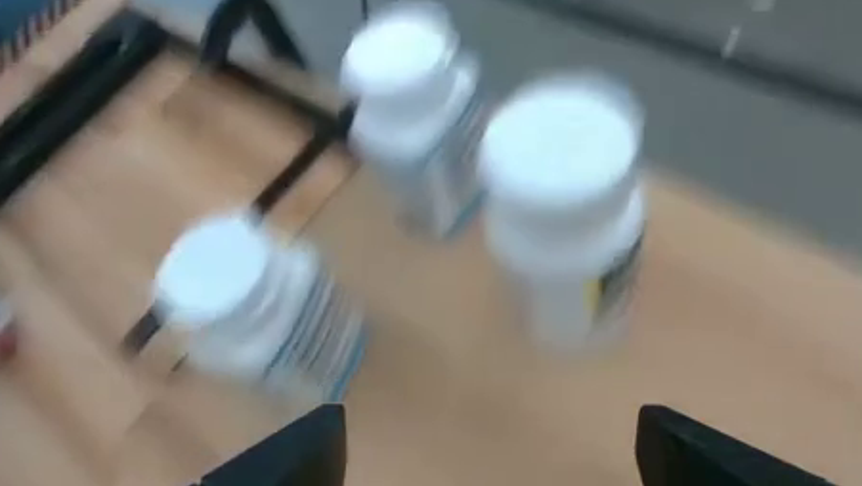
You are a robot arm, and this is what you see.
To centre the white round cap at 213,266 in the photo, should the camera be panned right or left? Answer: left
After mirroring the image top-to-bottom, is the white round cap at 213,266 on the right or left side? Answer: left
